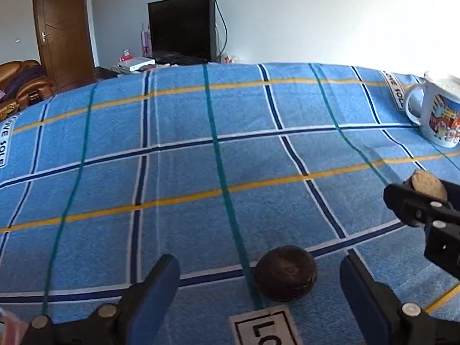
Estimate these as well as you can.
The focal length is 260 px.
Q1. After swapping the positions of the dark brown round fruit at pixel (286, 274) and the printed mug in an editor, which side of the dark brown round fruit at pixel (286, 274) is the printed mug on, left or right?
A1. left

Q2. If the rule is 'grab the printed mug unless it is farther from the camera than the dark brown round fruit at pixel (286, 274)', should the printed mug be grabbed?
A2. no

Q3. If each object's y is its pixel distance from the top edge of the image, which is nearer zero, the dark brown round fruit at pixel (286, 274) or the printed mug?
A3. the printed mug

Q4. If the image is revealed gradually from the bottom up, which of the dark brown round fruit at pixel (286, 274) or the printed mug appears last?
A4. the printed mug

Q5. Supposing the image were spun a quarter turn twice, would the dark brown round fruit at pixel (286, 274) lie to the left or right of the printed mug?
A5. right

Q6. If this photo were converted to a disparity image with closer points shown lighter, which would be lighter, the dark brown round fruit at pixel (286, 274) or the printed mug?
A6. the dark brown round fruit

